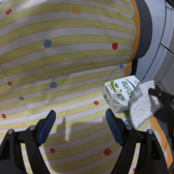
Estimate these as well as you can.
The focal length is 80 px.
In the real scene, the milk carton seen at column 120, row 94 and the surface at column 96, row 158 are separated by 6in, point to point.
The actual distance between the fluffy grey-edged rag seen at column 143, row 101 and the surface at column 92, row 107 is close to 5in.
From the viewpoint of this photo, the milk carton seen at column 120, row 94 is 7in away.
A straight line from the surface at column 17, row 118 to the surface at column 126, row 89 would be 11in long.
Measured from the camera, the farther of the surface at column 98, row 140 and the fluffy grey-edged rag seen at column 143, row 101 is the fluffy grey-edged rag seen at column 143, row 101.
